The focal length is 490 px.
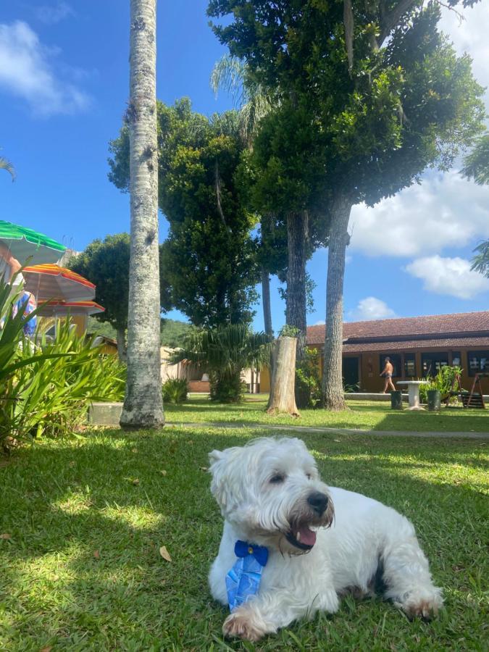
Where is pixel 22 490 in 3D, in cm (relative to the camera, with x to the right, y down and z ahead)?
(-180, 133, 400)

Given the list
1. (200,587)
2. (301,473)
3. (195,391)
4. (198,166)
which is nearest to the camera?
(301,473)

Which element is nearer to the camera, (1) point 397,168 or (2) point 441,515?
(2) point 441,515

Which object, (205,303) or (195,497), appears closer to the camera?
(195,497)

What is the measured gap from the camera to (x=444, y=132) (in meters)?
15.1

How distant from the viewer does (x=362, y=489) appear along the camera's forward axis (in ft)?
14.3

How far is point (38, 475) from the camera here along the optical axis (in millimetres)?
4363

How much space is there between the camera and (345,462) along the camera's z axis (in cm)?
558

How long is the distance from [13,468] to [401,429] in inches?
296

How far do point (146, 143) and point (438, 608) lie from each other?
7.15 m

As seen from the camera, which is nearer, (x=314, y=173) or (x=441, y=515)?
(x=441, y=515)

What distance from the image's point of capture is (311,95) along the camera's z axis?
48.7ft

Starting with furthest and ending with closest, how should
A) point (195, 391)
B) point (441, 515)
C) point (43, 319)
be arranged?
point (195, 391), point (43, 319), point (441, 515)

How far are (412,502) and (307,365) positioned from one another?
1106 cm

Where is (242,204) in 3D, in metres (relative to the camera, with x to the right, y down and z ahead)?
(-0.10, -5.49, 22.31)

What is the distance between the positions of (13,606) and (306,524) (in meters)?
1.46

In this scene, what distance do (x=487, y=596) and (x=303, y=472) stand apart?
1.17 metres

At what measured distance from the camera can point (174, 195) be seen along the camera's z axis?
22.5 m

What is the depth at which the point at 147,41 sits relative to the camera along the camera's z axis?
7734 millimetres

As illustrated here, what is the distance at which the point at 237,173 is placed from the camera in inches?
835

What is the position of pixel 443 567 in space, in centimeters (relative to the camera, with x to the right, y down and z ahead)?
(111, 134, 274)

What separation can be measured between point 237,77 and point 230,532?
2307 centimetres

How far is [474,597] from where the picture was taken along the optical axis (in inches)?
93.2
